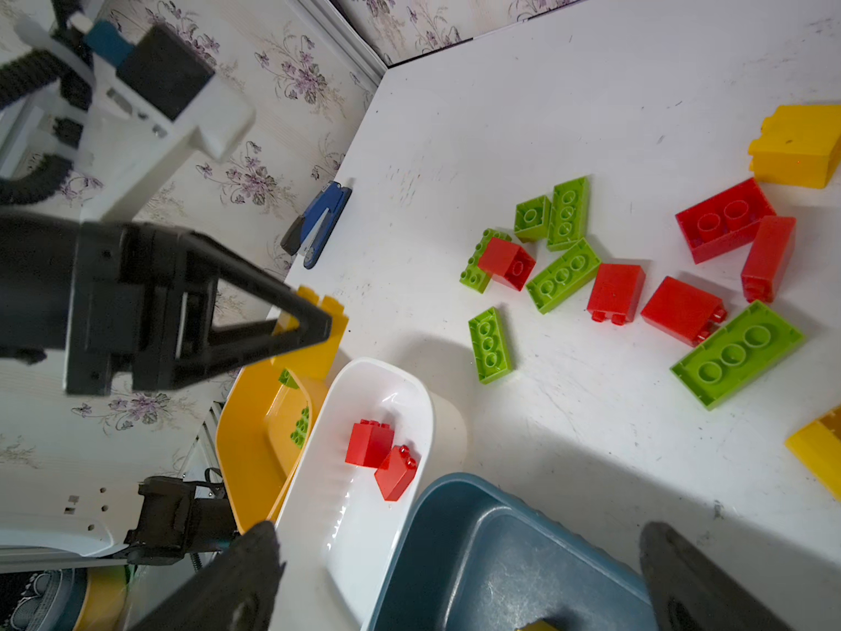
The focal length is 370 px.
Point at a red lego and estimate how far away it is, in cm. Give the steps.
Position in the image: (683, 311)
Edge pixels: (672, 335), (697, 288)
Apparent span = √((697 - 672)² + (335 - 288)²) = 53 px
True span ≈ 3.4 cm
Depth = focal length · true span / apparent span = 370 · 3.4 / 53 = 23.7 cm
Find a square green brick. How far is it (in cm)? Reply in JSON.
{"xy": [756, 339], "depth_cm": 22.4}
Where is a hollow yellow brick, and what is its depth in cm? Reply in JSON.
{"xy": [797, 153], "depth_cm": 22.4}
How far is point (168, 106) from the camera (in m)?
0.16
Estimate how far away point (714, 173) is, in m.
0.28
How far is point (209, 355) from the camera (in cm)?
18.1
